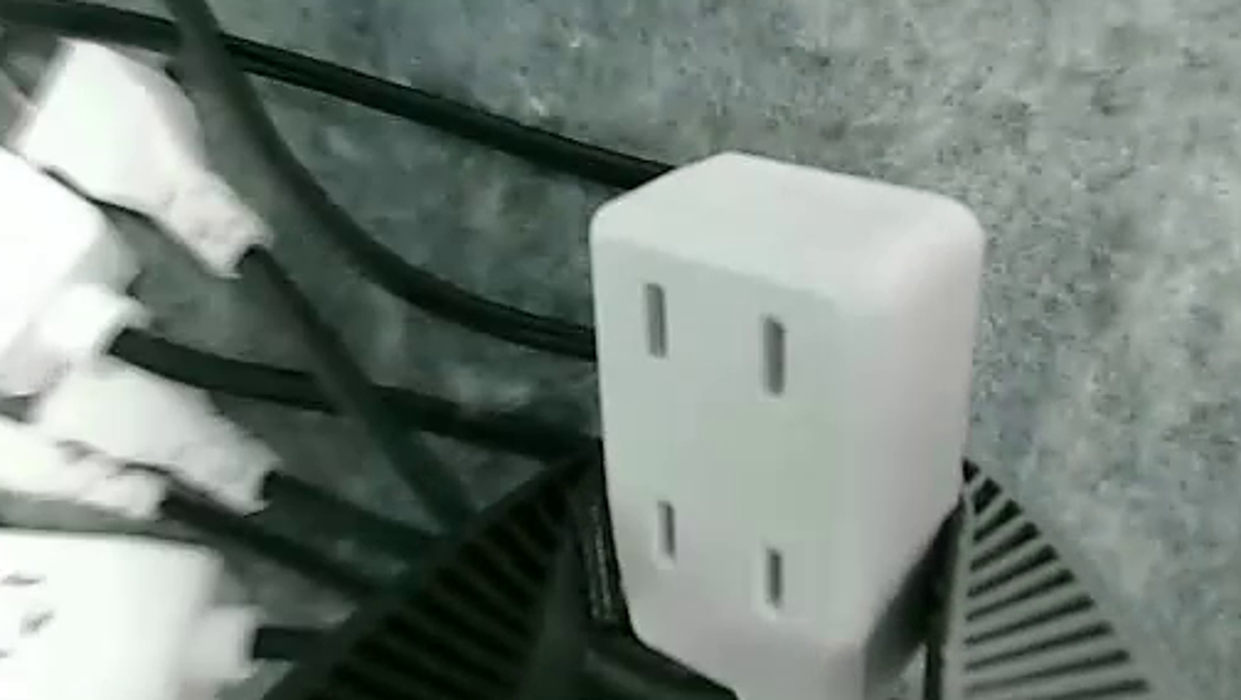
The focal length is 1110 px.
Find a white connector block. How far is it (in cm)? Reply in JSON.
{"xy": [786, 309], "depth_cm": 10.2}
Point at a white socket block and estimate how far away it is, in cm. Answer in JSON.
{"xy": [48, 637], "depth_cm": 17.5}
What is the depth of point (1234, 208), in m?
0.151
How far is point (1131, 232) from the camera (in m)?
0.154
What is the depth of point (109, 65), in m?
0.156
